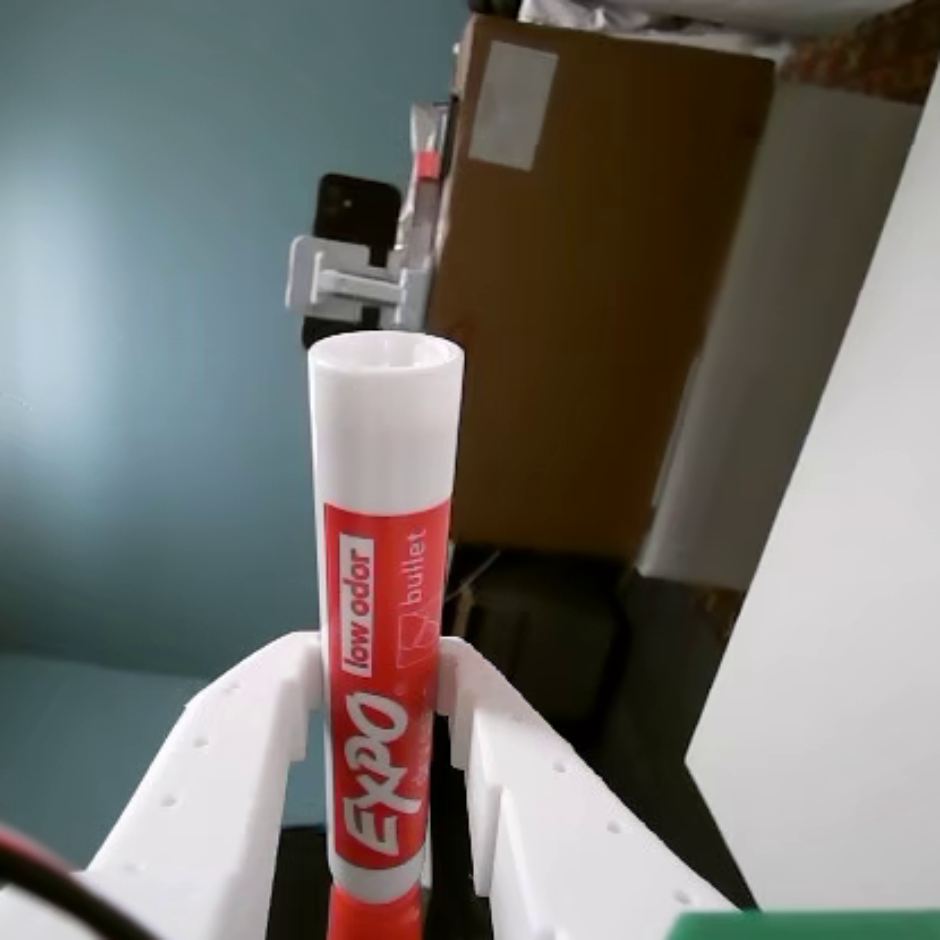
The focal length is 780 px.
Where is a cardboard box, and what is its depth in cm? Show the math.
Position in the image: (603, 148)
Opposite edges: (439, 274), (707, 313)
Apparent size = √((707 − 439)² + (313 − 274)²) = 271 px
Real size ≈ 23.8 cm
Distance from the camera = focal length × real size ÷ apparent size = 780 × 23.8 ÷ 271 = 68.5 cm
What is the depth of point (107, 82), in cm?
297.5
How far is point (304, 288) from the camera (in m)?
0.725
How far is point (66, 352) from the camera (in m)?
3.289
